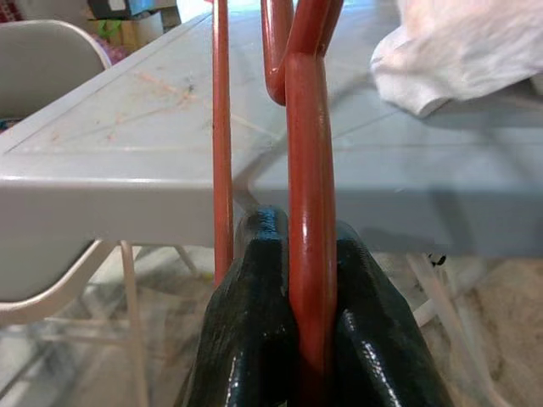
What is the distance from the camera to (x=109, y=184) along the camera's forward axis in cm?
15.9

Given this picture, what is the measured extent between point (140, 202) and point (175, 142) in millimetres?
39

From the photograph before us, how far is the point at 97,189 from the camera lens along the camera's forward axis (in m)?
0.16

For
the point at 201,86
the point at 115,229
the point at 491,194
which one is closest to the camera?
the point at 491,194

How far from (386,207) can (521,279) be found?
1.06 m

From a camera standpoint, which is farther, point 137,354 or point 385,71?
point 137,354

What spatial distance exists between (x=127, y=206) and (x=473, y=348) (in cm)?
58.9

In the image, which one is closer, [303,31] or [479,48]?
[303,31]

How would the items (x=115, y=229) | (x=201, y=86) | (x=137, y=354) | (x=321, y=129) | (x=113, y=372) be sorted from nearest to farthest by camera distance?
(x=321, y=129)
(x=115, y=229)
(x=201, y=86)
(x=137, y=354)
(x=113, y=372)

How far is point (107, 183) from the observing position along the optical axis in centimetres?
15.9

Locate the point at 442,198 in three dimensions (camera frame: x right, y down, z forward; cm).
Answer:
(6.5, -0.2, 13.3)

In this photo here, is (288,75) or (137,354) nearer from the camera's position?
(288,75)

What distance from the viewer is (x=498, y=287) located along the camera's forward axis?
949mm

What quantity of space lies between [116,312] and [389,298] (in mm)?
1117

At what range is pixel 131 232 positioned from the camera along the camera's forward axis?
176mm

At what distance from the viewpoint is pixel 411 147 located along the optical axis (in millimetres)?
151

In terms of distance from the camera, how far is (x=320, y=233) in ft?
0.20

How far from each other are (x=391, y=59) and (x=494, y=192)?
0.09 m

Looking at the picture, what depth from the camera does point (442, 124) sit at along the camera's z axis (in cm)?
16.3

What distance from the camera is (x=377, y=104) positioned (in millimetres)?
188

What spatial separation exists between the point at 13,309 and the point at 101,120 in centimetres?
46.6

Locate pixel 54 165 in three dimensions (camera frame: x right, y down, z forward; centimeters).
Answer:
(-11.4, -2.0, 17.6)

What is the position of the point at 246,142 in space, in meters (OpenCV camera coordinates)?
(-0.016, -0.033, 0.185)
